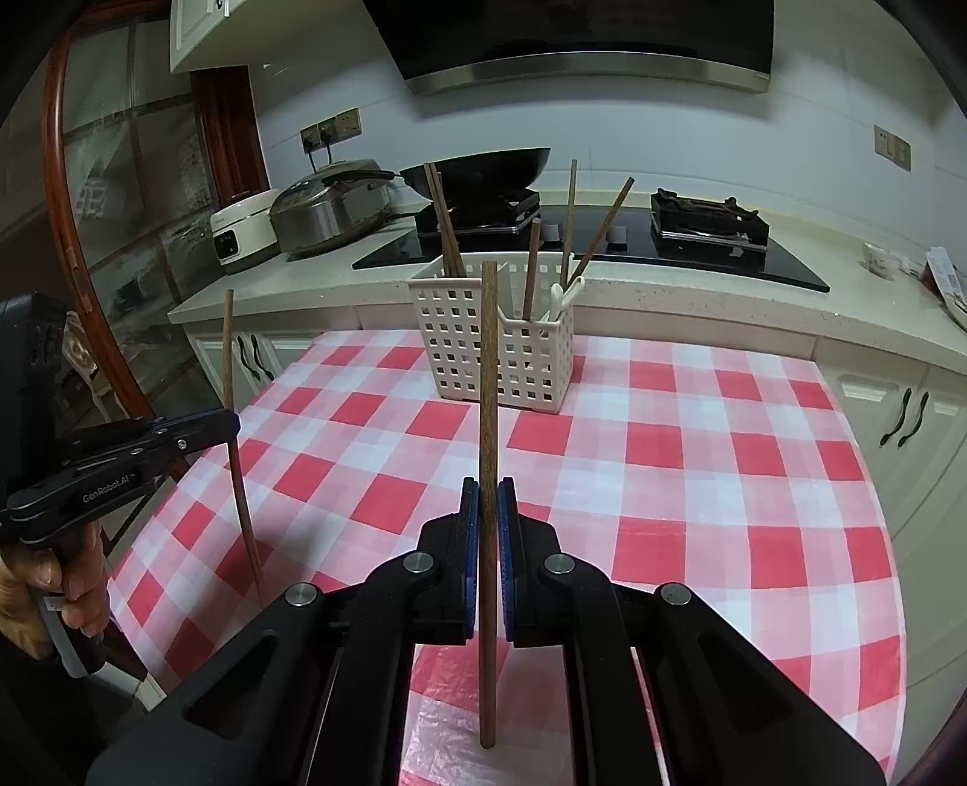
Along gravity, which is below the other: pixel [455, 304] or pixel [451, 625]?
pixel [455, 304]
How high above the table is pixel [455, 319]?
around 10.5 cm
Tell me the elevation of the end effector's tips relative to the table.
around 14.7 cm
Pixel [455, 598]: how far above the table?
around 18.1 cm
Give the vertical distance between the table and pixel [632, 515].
around 0.0 cm
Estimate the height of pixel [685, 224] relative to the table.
around 12.5 cm
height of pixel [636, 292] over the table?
around 7.9 cm
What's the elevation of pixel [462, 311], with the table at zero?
around 11.4 cm
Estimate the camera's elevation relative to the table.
around 25.4 cm
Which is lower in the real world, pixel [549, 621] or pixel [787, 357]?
pixel [787, 357]
